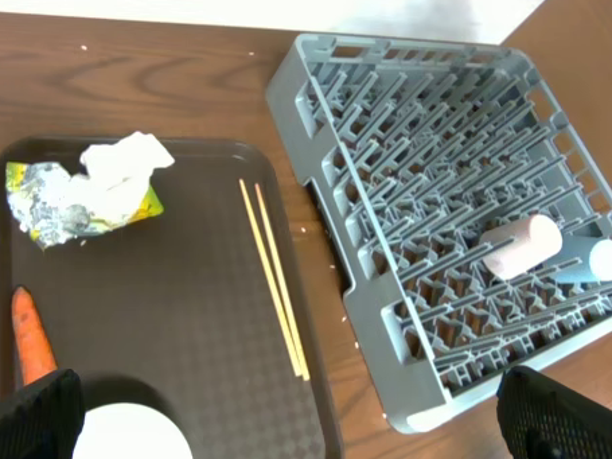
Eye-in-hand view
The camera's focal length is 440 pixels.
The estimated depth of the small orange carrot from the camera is 0.368 m.
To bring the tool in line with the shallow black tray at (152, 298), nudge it left.
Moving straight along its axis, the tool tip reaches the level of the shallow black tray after 0.299 m.
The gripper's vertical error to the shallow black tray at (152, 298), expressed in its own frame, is 0.179 m down.
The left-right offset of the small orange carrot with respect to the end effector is 0.219 m to the left.
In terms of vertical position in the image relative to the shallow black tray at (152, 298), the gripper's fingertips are further down.
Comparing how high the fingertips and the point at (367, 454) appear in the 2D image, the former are higher.
